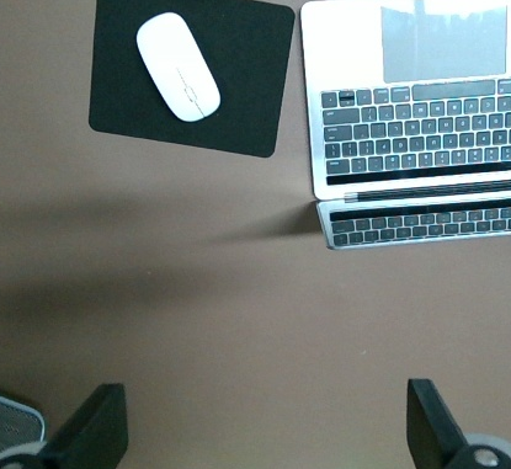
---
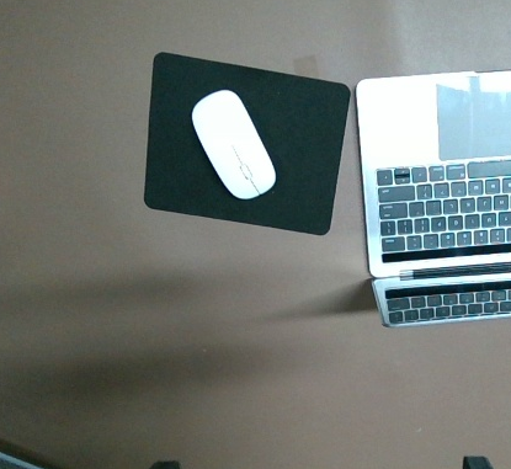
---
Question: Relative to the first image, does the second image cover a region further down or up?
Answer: up

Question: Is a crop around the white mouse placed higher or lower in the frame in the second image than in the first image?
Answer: lower

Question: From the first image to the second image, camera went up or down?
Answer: up

